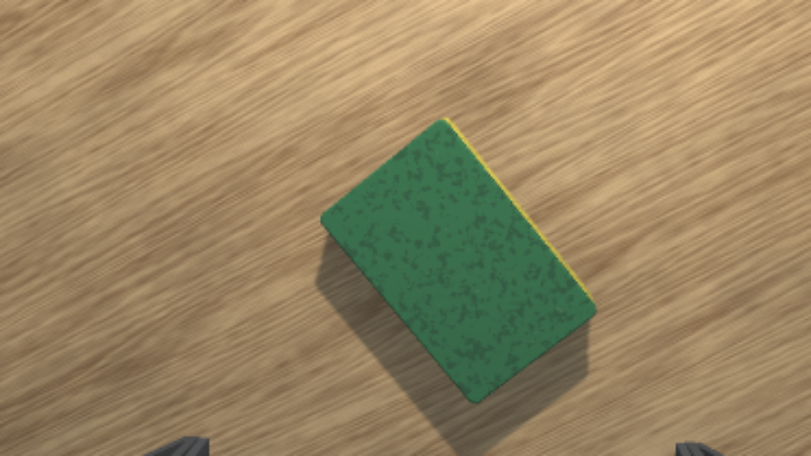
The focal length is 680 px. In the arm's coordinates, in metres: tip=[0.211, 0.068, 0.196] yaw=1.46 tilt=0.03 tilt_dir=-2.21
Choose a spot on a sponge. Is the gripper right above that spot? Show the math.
Sponge: pixel (458, 260)
Going straight down, the gripper lands at: (470, 280)
Error right in the picture ≈ -0.005 m
Error up in the picture ≈ 0.009 m
Picture right, in the arm's axes = (cos(yaw), sin(yaw)) = (cos(1.46), sin(1.46)) = (0.111, 0.994)
Picture up, in the arm's axes = (-sin(yaw), cos(yaw)) = (-0.994, 0.111)
Move = error right × picture right + error up × picture up = -0.005 × (0.111, 0.994) + 0.009 × (-0.994, 0.111) = (-0.010, -0.004) m
Target = tip + move = (0.211, 0.068) + (-0.010, -0.004) = (0.201, 0.064) m
Distance to move = √((-0.010)² + (-0.004)²) = 0.011 m
Lined up (within 0.02 m)? 0.011 < 0.02, so yes
